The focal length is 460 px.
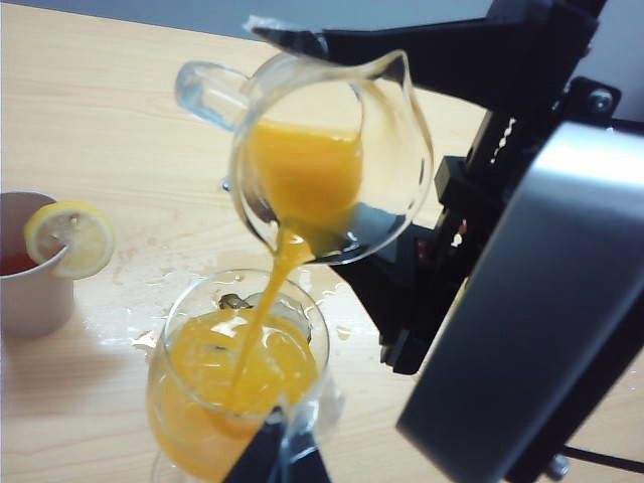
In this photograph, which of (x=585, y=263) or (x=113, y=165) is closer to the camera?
(x=585, y=263)

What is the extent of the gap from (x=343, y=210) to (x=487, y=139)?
0.167 ft

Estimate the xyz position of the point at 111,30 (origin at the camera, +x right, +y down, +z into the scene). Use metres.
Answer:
(-0.303, -0.293, 0.635)

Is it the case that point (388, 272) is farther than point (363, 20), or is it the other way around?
point (363, 20)

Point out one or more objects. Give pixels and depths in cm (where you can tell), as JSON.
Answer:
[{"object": "goblet", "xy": [186, 298]}, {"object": "lemon slice", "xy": [86, 243], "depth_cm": 30.6}, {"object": "clear cup", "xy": [333, 151]}]

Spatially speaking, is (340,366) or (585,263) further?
(340,366)

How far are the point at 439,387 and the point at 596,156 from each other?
0.162 ft

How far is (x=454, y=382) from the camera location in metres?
0.086

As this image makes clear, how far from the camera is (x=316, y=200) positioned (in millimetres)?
143

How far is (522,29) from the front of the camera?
0.381 ft

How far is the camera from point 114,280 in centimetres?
39.8

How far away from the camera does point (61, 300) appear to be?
0.333m

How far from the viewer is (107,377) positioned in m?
0.345

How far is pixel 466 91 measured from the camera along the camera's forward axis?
0.130 m

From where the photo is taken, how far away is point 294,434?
3.39 inches

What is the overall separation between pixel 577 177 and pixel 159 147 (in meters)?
0.513

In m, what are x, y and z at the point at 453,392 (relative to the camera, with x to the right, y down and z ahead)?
(0.023, 0.028, 0.087)
